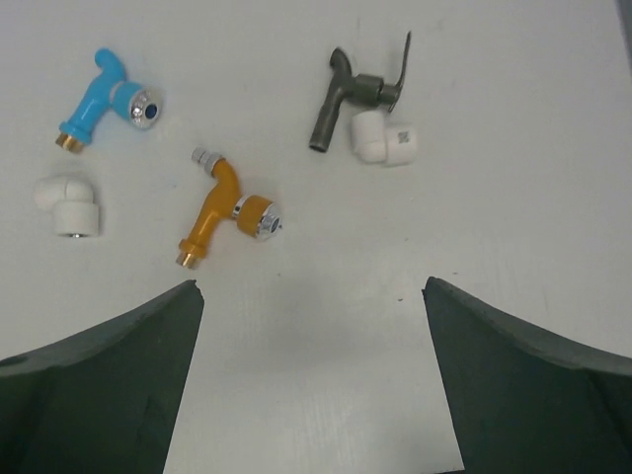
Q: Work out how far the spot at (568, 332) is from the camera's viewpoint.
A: 0.377 m.
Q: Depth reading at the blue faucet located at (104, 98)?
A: 0.369 m.
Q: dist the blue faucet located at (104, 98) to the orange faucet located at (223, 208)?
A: 0.162 m.
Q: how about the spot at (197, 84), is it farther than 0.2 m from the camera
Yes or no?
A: Yes.
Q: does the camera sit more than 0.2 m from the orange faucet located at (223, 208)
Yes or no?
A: Yes.
